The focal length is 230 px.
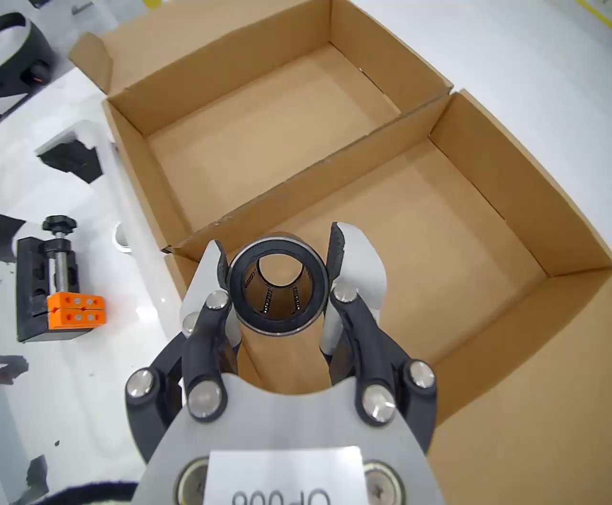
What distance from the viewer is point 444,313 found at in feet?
0.715

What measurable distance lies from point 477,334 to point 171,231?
30.8 centimetres

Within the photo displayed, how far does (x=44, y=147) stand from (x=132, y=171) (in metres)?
0.085

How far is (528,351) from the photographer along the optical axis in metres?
0.153

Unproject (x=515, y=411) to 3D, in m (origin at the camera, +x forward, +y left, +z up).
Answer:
(0.141, -0.153, -0.116)

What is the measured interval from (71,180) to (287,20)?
1.181ft

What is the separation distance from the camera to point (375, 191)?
259mm

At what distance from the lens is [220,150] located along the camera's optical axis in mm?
291

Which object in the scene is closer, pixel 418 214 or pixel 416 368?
pixel 416 368

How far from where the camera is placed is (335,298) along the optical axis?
0.283 ft

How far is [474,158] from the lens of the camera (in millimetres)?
229

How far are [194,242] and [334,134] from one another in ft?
0.688

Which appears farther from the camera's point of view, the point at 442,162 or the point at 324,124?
the point at 324,124

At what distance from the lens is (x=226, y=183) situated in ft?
0.910

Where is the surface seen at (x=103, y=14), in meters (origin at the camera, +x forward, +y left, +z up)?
(1.558, 1.439, 1.744)

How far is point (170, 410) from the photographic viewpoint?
68 millimetres

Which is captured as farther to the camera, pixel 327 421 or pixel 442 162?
pixel 442 162

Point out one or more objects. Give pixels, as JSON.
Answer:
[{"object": "black cylindrical bearing", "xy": [278, 291]}]
